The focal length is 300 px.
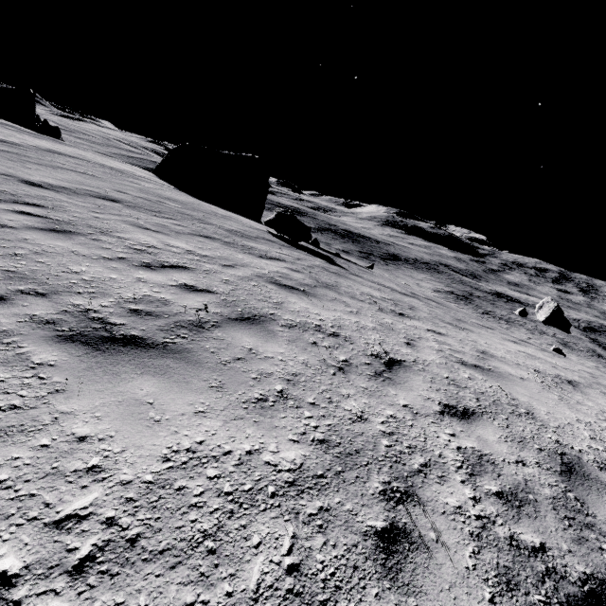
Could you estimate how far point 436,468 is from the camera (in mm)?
2621

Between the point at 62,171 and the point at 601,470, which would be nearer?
the point at 601,470

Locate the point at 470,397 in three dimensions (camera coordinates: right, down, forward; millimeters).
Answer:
(2325, 1311, 4215)

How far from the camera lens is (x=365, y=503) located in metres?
2.06

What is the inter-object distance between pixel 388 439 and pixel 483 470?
909 millimetres

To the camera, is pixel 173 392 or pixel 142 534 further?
pixel 173 392

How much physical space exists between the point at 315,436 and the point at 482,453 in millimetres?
1808

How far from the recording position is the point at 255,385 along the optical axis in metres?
2.99

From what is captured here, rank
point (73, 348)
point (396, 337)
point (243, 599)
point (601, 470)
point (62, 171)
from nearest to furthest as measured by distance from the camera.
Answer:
point (243, 599) < point (73, 348) < point (601, 470) < point (396, 337) < point (62, 171)

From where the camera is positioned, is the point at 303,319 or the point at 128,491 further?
the point at 303,319

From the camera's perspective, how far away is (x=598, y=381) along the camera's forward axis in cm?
878

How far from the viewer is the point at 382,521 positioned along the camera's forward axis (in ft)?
6.47

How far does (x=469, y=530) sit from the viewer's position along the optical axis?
6.89 feet

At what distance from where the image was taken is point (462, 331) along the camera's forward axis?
29.4 ft

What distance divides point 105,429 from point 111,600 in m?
1.01

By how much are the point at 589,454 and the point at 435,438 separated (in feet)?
7.61

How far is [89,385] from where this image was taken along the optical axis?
2.35 metres

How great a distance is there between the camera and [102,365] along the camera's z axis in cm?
260

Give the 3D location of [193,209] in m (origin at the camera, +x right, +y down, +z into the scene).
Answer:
(-5.31, -4.53, 14.70)

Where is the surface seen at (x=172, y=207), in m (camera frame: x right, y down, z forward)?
(-5.55, -4.06, 12.91)

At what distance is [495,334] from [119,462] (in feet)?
39.7

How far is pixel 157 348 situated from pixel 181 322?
680mm

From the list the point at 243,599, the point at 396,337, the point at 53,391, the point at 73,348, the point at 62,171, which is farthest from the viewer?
the point at 62,171
